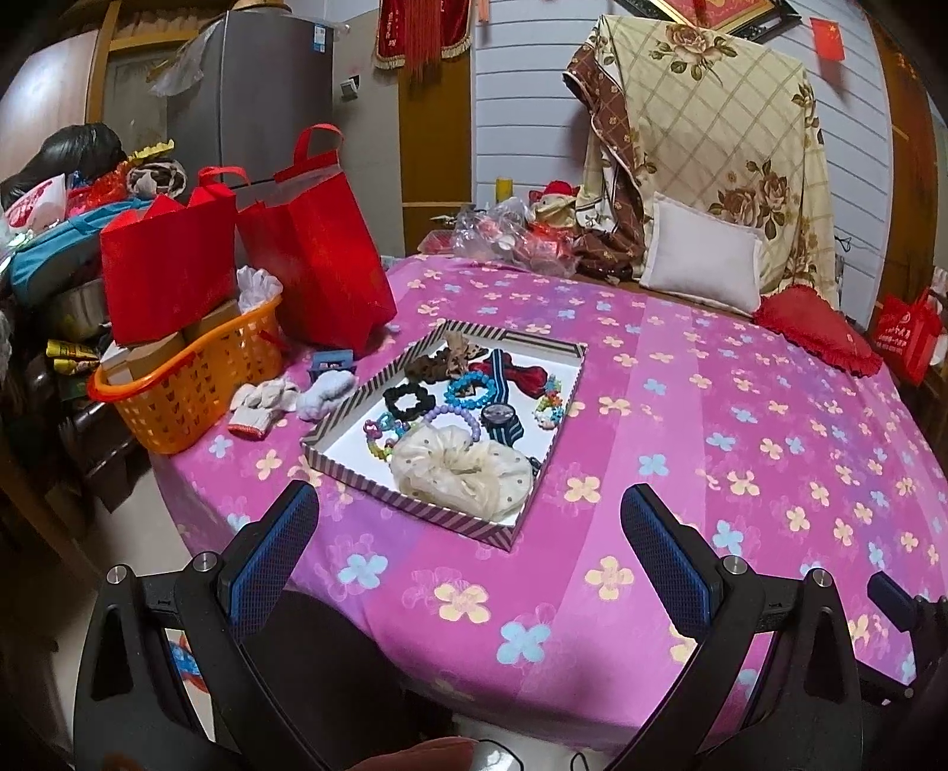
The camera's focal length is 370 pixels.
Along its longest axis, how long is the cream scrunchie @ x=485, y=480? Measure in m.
About 0.127 m.
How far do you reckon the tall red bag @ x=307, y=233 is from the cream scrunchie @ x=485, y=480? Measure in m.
About 0.354 m.
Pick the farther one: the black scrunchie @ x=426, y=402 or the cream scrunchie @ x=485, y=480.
The black scrunchie.
